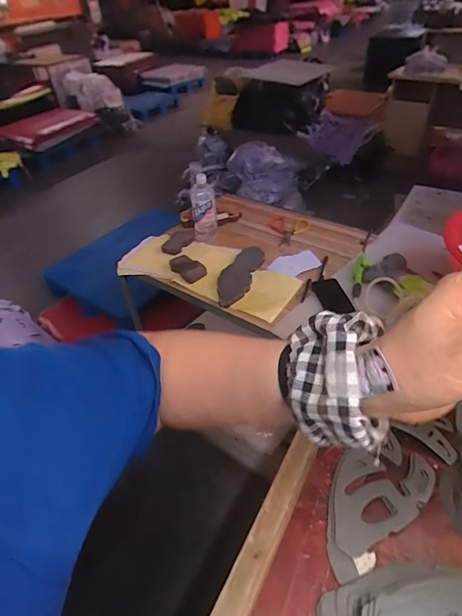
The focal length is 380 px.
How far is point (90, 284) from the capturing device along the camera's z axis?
1.807 meters

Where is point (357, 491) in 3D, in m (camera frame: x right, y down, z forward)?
(0.155, 0.224, 0.468)

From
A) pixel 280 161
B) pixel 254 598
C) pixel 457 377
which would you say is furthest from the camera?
pixel 280 161

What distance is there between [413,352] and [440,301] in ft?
0.104

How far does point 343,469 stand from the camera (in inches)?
19.18

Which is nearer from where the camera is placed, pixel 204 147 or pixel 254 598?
pixel 254 598

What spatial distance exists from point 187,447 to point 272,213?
0.881 m

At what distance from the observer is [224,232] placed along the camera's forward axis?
133.5 cm

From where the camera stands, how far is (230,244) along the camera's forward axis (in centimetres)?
130.4

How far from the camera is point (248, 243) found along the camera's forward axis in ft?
4.354

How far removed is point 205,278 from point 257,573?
0.838 meters

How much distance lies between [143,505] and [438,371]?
1233 millimetres

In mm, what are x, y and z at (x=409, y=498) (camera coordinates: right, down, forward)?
(212, 227, 456)

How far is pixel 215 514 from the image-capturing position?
123.2 cm

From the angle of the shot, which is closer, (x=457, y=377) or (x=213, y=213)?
(x=457, y=377)

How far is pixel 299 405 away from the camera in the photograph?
0.233 m

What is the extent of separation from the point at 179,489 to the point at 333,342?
120.1cm

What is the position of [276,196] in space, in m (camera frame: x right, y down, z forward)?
(0.291, -0.716, 2.463)

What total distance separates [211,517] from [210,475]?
0.124 meters

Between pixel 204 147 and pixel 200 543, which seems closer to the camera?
pixel 200 543

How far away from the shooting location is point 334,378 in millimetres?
217

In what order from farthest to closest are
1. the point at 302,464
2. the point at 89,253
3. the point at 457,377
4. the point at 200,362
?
the point at 89,253 > the point at 302,464 > the point at 200,362 > the point at 457,377

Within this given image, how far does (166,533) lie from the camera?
3.894 feet
